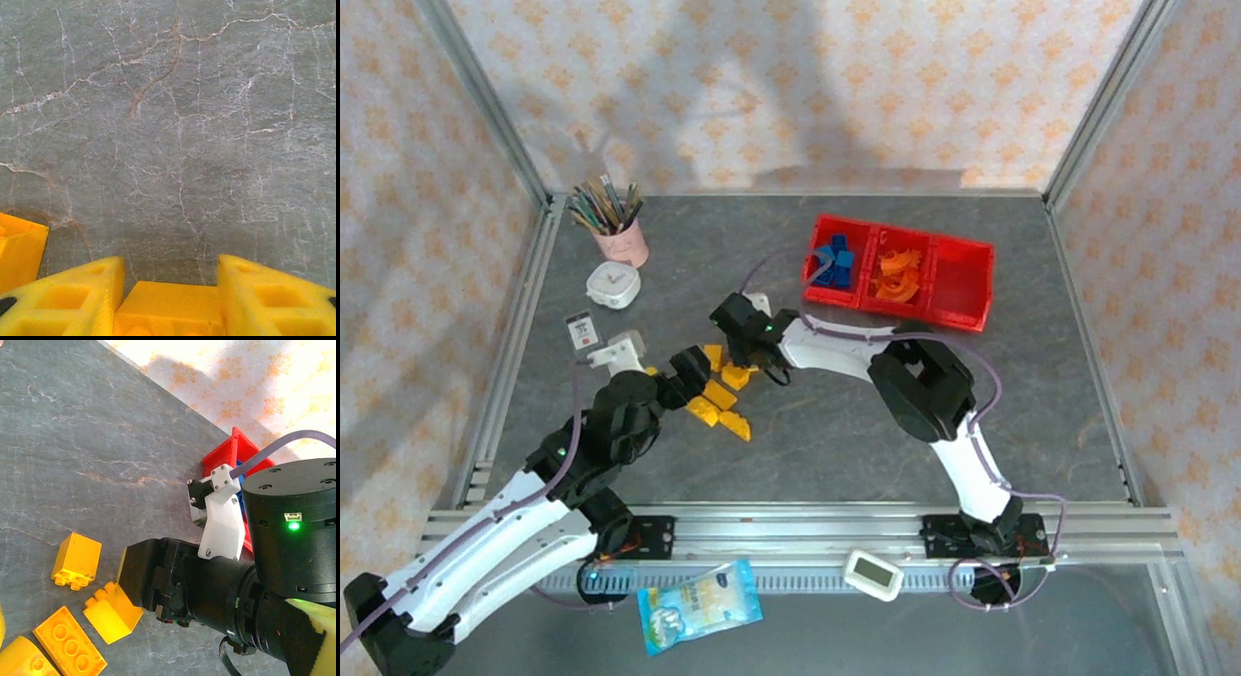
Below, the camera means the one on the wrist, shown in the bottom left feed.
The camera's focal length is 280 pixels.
**Question:** In 3D, how far are the fingertips from the yellow legos @ column 77, row 560?
A) 23.9 cm
B) 33.9 cm
C) 16.8 cm
D) 11.9 cm
**Answer:** C

